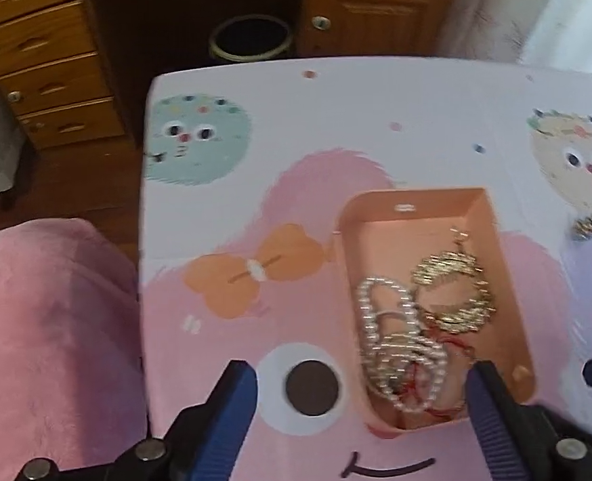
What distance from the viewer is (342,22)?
0.89m

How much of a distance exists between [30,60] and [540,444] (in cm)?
119.8

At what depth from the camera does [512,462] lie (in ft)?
0.23

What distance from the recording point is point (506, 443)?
7.7cm

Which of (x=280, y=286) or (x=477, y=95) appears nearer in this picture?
(x=280, y=286)

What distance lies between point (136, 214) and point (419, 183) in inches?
36.03

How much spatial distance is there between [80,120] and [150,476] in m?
1.24

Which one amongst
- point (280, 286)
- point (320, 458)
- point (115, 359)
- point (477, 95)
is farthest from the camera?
point (115, 359)

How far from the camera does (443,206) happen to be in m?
0.34

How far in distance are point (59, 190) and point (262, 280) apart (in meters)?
1.09

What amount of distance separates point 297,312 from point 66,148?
1.22 metres

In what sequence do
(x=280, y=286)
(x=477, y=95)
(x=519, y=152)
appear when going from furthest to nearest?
(x=477, y=95), (x=519, y=152), (x=280, y=286)

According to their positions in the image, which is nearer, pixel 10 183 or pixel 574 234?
pixel 574 234

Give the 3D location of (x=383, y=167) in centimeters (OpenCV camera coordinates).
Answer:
(8.2, -7.0, 38.6)

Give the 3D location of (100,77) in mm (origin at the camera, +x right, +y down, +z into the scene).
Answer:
(-530, -424, 955)

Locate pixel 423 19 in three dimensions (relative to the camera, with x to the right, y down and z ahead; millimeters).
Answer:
(292, -547, 881)

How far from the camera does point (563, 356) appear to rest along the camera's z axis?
0.986 ft

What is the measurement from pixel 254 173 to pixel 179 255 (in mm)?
103

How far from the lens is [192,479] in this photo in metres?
0.07

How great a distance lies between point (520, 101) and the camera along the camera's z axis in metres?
0.44

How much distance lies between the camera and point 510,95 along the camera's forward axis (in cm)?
44.7

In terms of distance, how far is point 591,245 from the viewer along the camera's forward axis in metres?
0.35

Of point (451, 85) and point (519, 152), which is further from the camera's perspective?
point (451, 85)
